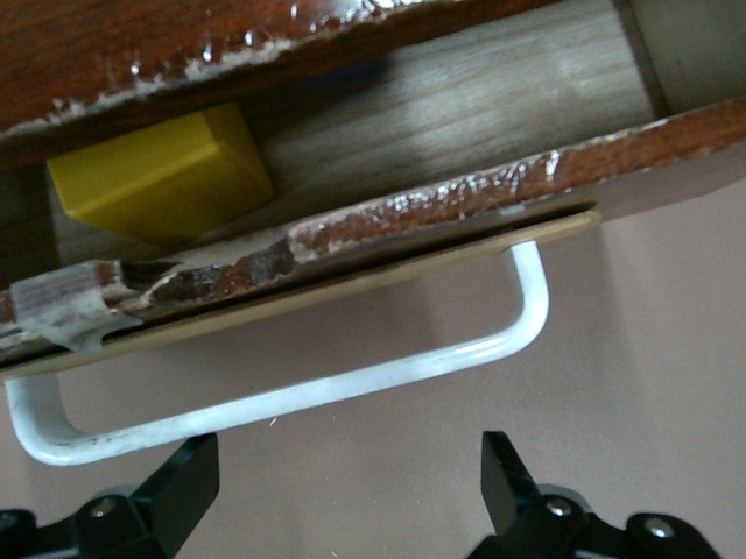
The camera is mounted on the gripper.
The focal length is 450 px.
Input: Identify whether the yellow block at [159, 175] is left or right of the gripper in the image.
Output: left
Input: Shift needed to aim at the handle at [350, 379], excluding any forward motion? Report lengths in mm. Digits only. Count right and down as positive.
Output: +2, -36
Input: Should the arm shift up or down, in the image from its camera, to be aimed at the yellow block at [159, 175]?
Output: up
